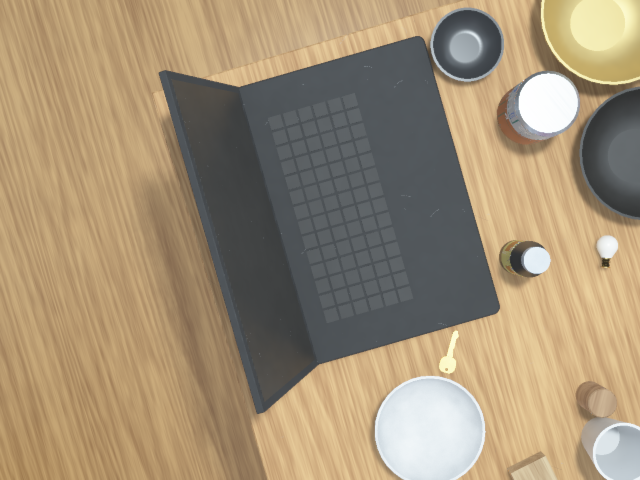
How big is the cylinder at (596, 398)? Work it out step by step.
Physical span ≈ 5.4 cm
Edges: (578, 387), (614, 410)
Apparent span = √((614 − 578)² + (410 − 387)²) = 43 px
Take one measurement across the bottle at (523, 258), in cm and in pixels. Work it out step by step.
Physical span ≈ 4.0 cm
Edges: (522, 275), (526, 241)
Apparent span = √((526 − 522)² + (275 − 241)²) = 34 px
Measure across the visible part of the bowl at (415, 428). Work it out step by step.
Physical span ≈ 13.2 cm
Edges: (375, 428), (484, 428)
Apparent span = 484 − 375 = 109 px
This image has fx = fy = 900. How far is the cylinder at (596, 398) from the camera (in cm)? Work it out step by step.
Depth = focal length × physical span / apparent span = 900 × 5.4 / 43 = 113.0 cm
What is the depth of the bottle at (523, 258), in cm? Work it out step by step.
Depth = focal length × physical span / apparent span = 900 × 4.0 / 34 = 105.9 cm
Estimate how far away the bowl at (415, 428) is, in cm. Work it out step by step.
Depth = focal length × physical span / apparent span = 900 × 13.2 / 109 = 109.0 cm
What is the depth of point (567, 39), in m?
1.117
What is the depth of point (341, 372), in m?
1.129
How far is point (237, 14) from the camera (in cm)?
196.7
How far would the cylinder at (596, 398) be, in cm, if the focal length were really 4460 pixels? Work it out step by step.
Depth = focal length × physical span / apparent span = 4460 × 5.4 / 43 = 560.1 cm
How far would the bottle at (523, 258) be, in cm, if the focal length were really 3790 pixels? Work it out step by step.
Depth = focal length × physical span / apparent span = 3790 × 4.0 / 34 = 445.9 cm
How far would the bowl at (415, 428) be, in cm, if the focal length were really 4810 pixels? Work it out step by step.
Depth = focal length × physical span / apparent span = 4810 × 13.2 / 109 = 582.5 cm
